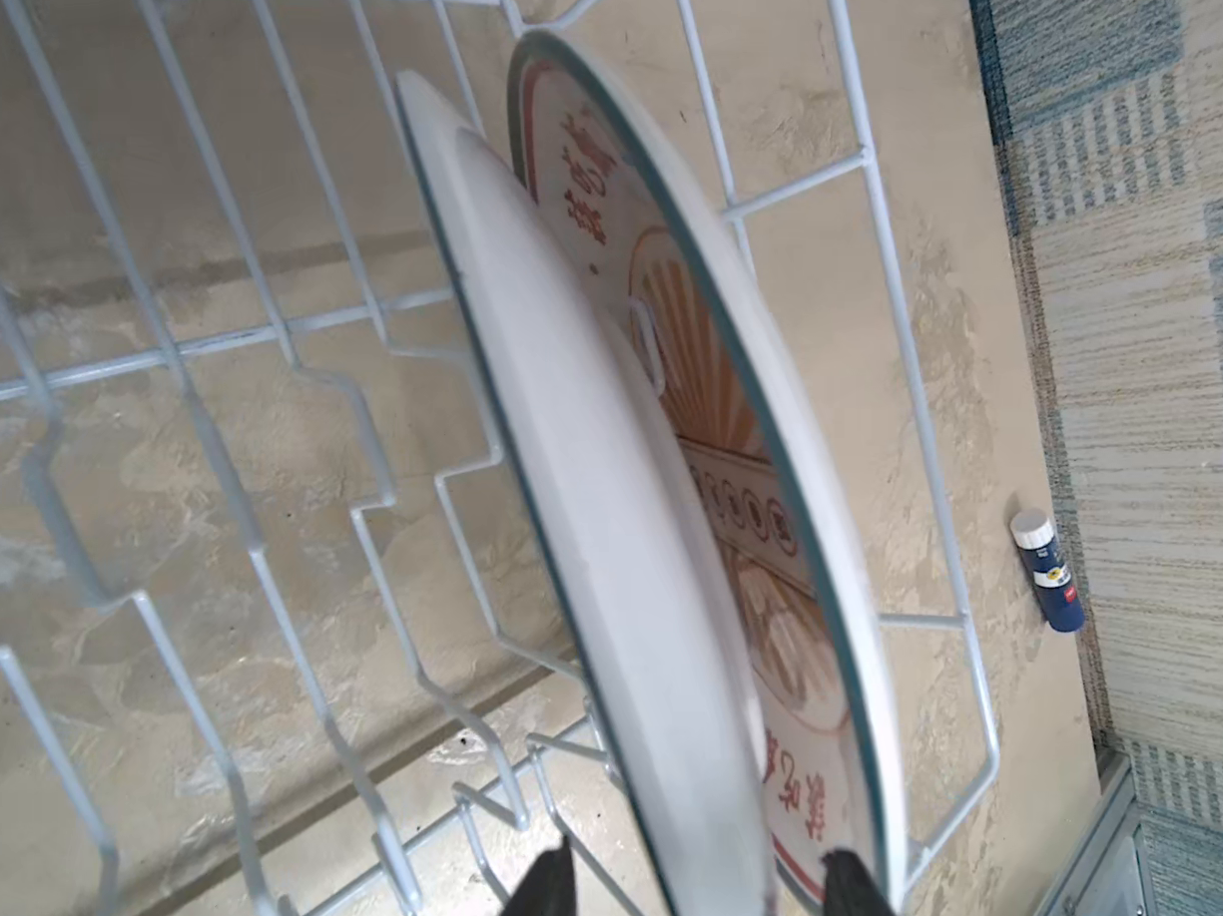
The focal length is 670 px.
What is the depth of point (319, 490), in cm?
20.9
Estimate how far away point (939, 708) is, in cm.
42.5
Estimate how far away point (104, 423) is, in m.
0.177
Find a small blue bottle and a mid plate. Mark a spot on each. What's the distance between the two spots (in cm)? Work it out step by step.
Small blue bottle: pixel (1032, 530), depth ≈ 46.2 cm
Mid plate: pixel (607, 131), depth ≈ 9.3 cm
Difference in the image plane ≈ 25.1 cm
Depth difference = 46.2 − 9.3 = 36.9 cm
Total distance = √(difference in the image plane² + depth difference²) = √(25.1² + 36.9²) = 44.6 cm
